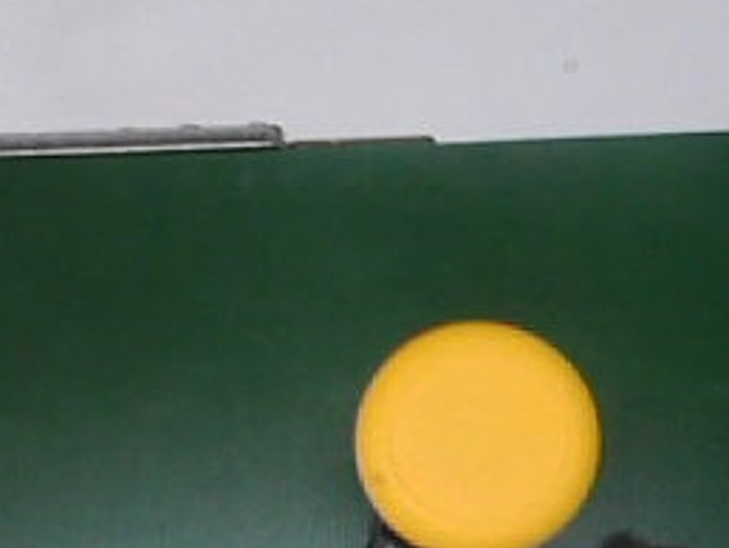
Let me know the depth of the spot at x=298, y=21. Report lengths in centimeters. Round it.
39 cm
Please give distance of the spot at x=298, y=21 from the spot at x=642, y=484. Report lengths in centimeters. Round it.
18 cm
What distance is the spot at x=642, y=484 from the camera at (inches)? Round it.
11 in
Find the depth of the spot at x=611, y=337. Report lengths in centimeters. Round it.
29 cm
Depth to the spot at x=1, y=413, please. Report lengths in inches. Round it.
12 in
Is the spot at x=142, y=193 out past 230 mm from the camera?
yep
